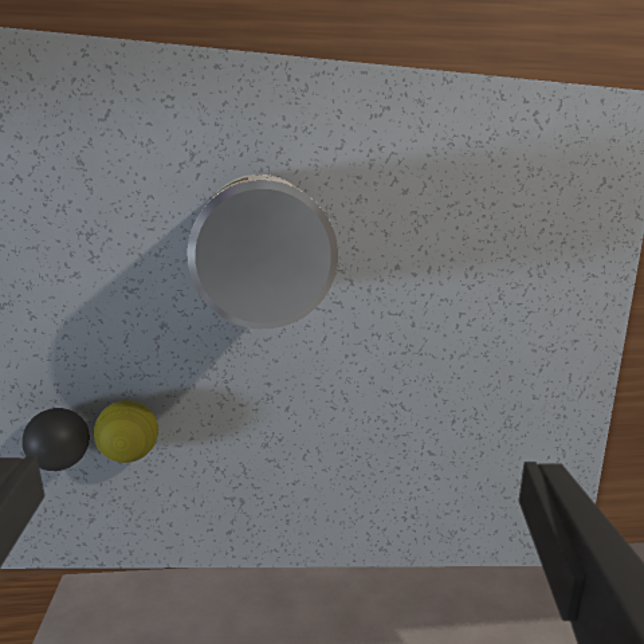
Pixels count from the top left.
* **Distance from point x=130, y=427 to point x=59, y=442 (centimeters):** 4.3
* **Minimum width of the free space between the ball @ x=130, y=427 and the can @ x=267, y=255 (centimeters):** 9.5
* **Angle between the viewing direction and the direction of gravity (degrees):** 15
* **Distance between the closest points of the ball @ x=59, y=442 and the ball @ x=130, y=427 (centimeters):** 0.4
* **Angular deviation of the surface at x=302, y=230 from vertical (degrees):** 90
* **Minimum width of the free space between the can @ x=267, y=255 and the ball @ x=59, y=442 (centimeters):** 12.7
